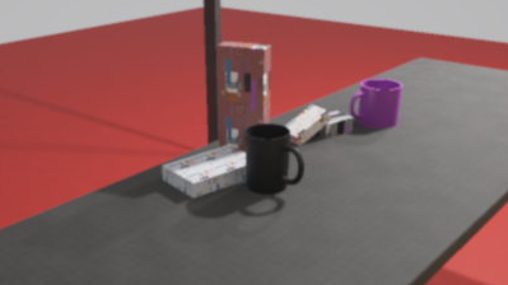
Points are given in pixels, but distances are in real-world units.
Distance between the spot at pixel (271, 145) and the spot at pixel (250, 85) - 16 centimetres
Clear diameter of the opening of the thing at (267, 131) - 7 centimetres
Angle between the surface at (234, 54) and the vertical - 1 deg
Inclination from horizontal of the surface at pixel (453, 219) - 0 deg
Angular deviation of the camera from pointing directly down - 69 deg
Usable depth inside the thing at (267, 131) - 10 centimetres
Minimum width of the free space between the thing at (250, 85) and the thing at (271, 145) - 7 centimetres
